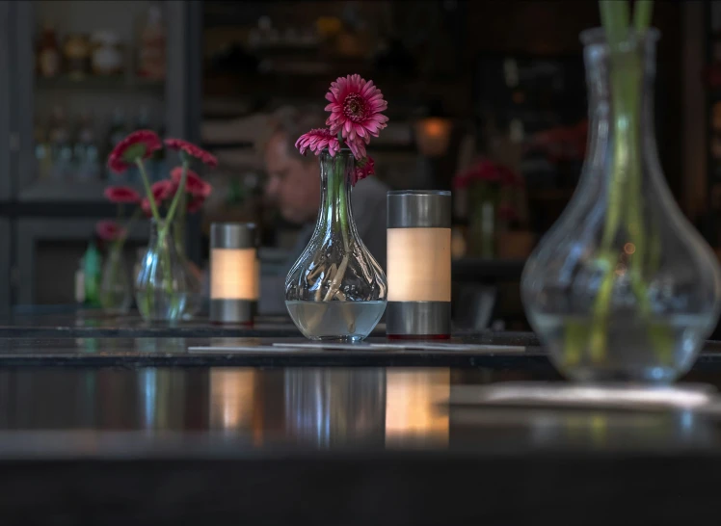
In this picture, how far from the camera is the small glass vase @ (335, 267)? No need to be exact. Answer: It's about 1.8 metres away.
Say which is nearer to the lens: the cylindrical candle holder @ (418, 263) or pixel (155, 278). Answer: The cylindrical candle holder @ (418, 263) is closer to the camera.
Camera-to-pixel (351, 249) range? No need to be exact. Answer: It's roughly 1.8 metres from the lens.
